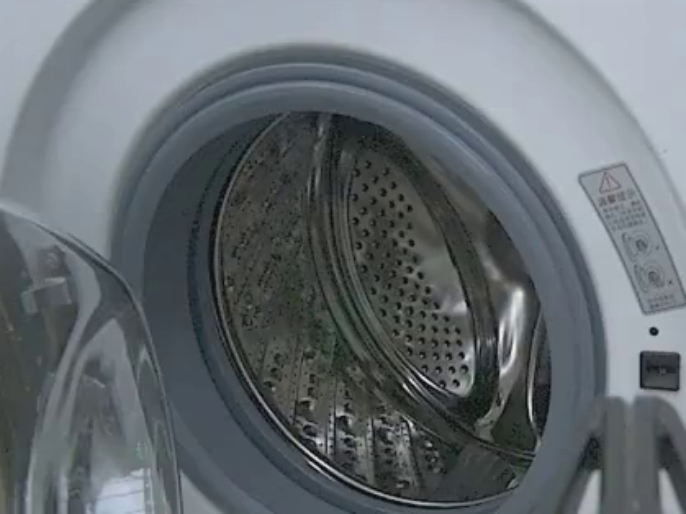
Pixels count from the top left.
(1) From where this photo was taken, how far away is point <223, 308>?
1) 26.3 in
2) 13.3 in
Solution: 1)
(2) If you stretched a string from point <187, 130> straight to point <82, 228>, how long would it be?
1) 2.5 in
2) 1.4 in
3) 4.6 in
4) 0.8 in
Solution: 3)
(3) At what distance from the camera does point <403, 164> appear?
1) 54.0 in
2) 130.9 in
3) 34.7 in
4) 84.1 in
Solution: 3)
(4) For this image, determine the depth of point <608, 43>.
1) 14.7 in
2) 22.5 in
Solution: 1)
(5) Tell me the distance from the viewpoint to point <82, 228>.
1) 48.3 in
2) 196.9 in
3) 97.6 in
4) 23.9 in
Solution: 4)
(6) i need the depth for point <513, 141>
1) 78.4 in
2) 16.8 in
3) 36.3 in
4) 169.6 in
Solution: 2)
